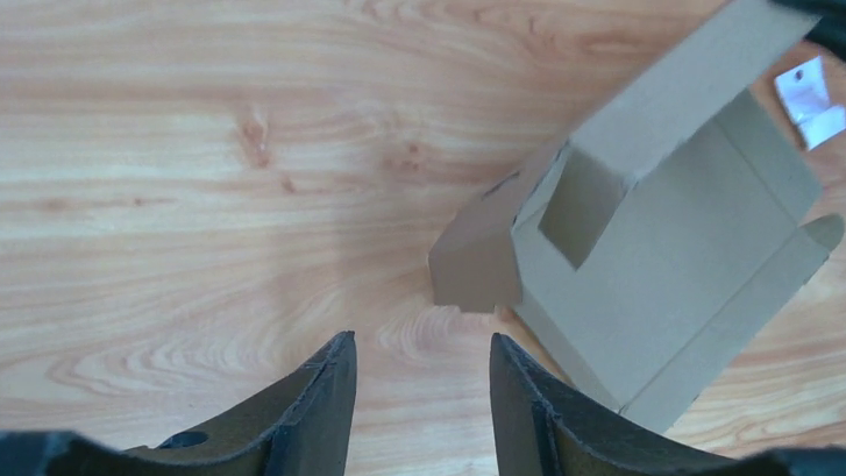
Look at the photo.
### What's the distance between the gripper's fingertips and the paper box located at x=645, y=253? No need to be exact.
10 inches

### How far are the gripper fingertips from the small white tag located at x=817, y=116? No need to be exact.
17 inches

